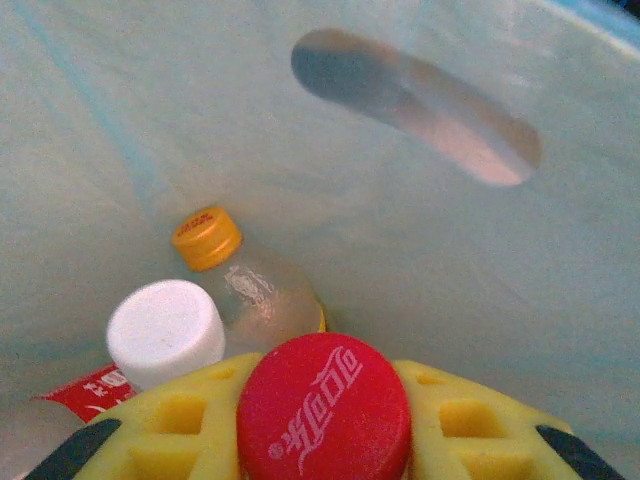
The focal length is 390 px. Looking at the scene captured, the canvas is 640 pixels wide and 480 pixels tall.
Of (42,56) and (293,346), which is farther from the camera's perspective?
(42,56)

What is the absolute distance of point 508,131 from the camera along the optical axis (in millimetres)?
114

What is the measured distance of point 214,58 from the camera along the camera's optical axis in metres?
0.129

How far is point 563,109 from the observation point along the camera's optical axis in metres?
0.100

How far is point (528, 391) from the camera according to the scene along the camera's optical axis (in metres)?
0.155

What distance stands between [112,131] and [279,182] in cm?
6.7

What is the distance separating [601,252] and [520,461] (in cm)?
8.3

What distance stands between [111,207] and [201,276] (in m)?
0.050

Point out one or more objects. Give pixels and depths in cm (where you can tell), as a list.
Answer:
- bin [420,250]
- orange-capped clear bottle [240,275]
- red Coca-Cola cap [323,410]: 6.2 cm

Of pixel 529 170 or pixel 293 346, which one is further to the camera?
pixel 529 170

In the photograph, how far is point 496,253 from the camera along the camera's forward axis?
0.140m

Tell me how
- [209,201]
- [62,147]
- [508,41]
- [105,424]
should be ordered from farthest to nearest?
[209,201] > [62,147] > [508,41] > [105,424]

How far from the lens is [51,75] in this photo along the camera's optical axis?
0.377ft

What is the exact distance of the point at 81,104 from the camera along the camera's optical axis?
0.124 meters

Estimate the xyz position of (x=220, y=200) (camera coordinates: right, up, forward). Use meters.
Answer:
(-0.045, 0.018, 0.177)

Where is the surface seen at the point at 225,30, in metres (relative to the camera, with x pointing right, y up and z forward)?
(-0.030, 0.067, 0.123)

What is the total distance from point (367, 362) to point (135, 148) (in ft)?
0.393

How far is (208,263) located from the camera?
0.175 meters
